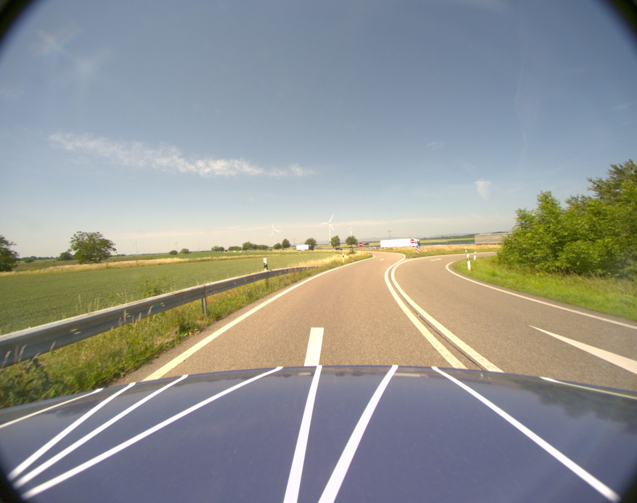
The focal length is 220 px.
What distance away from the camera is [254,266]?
4446cm

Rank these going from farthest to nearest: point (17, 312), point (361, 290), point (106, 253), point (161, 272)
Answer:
point (106, 253), point (161, 272), point (17, 312), point (361, 290)

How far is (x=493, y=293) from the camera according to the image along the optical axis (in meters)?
8.31

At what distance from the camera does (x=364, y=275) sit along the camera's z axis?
14.0m

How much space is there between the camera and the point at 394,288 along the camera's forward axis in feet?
31.1

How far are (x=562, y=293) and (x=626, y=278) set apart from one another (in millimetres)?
6412

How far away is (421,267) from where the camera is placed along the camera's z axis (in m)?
19.6

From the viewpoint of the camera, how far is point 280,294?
860 cm

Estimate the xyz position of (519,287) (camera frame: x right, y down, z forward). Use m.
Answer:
(8.61, 1.44, 9.66)

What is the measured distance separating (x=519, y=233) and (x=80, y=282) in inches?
1841

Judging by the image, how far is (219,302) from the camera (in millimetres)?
7196

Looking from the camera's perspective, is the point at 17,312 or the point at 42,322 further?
the point at 17,312

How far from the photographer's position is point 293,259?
59122mm

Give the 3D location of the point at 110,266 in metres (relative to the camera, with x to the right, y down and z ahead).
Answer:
(-49.97, 2.91, 53.51)

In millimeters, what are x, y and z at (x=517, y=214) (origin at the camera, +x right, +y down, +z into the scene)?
(11097, -2234, 12555)

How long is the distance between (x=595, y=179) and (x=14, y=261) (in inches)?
4401

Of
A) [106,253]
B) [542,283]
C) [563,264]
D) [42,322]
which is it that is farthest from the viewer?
[106,253]

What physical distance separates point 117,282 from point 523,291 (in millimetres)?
39865

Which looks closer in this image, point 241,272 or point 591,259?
point 591,259

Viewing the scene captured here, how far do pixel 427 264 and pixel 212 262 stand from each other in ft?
172

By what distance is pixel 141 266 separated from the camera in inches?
2018

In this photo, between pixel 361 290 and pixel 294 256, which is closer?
pixel 361 290

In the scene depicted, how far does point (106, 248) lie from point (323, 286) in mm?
94175
